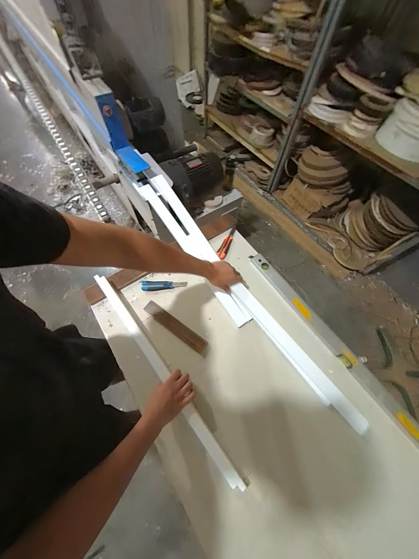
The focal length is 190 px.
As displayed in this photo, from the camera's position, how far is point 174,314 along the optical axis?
72.7 centimetres

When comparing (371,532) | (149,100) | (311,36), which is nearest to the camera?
(371,532)

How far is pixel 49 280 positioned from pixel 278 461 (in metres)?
1.922

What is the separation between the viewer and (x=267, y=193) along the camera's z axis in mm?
2083

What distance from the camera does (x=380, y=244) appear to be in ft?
5.296

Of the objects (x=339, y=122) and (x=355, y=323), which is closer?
(x=339, y=122)

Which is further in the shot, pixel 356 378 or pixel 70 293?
pixel 70 293

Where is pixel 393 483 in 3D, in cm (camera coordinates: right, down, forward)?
(50.3, 55.9, 52.0)

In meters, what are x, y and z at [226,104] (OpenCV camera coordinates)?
(0.189, -1.958, 2.121)

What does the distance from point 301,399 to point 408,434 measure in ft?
0.987

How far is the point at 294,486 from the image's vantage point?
53.9 centimetres

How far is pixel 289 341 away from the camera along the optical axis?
64.3 centimetres

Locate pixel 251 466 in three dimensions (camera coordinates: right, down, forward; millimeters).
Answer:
(124, 553, 563)

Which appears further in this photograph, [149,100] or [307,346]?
[149,100]

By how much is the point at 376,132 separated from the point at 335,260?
36.66 inches

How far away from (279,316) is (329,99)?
5.630 ft

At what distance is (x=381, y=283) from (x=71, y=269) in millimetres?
2660

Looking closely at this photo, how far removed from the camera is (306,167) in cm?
173.3

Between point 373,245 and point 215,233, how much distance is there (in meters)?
1.590

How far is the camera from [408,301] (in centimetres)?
157.1

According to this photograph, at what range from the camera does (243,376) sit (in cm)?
64.5

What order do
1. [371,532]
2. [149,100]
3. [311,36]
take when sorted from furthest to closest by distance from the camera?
1. [311,36]
2. [149,100]
3. [371,532]

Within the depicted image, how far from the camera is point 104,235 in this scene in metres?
0.363
